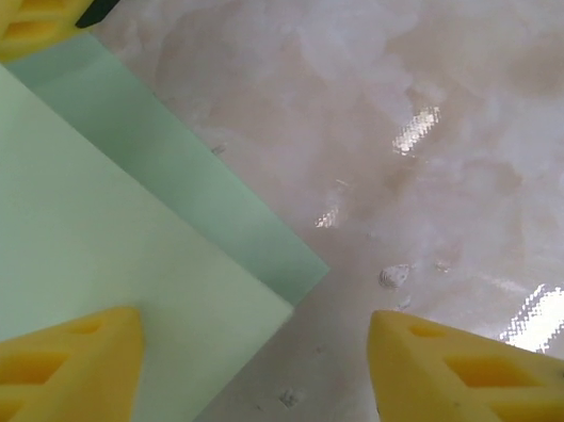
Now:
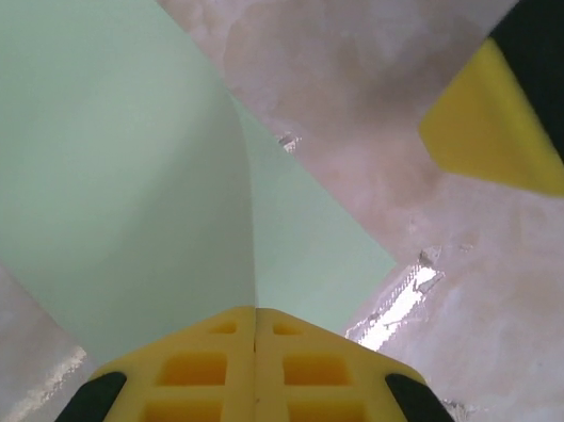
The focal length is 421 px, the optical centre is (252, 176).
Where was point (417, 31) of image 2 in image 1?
[374, 15]
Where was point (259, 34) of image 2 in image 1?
[193, 42]
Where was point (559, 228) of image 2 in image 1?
out of view
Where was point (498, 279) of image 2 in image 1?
[492, 307]
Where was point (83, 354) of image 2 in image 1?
hidden
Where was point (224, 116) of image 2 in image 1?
[155, 129]
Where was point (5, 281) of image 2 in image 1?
out of view
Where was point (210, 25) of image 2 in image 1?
[144, 39]
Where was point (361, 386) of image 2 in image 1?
on the gripper
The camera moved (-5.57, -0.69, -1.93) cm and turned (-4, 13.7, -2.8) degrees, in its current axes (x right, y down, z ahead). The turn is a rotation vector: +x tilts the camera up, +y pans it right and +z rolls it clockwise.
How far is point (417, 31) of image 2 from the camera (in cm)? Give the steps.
In image 1: (374, 15)
Lens distortion: small
Without the rotation = (374, 15) rotated by (4, -13.7, 2.8) degrees = (280, -8)
Parallax in x = 280 - 417 = -137 px
Pixels from centre = 280 - 252 = 28 px
Depth = (focal length * move right - pixels from centre * move ahead) / parallax = (421 * (-5.57) - 28 * (-1.93)) / (-137) = (-2344.97 - (-54.04)) / (-137) = -2290.93 / (-137) = 16.7 cm
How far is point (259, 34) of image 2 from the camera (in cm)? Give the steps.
In image 1: (193, 42)
Lens distortion: small
Without the rotation = (193, 42) rotated by (4, -13.7, 2.8) degrees = (90, -7)
Parallax in x = 90 - 259 = -169 px
Pixels from centre = 90 - 252 = -162 px
Depth = (focal length * move right - pixels from centre * move ahead) / parallax = (421 * (-5.57) - (-162) * (-1.93)) / (-169) = (-2344.97 - 312.66) / (-169) = -2657.63 / (-169) = 15.7 cm
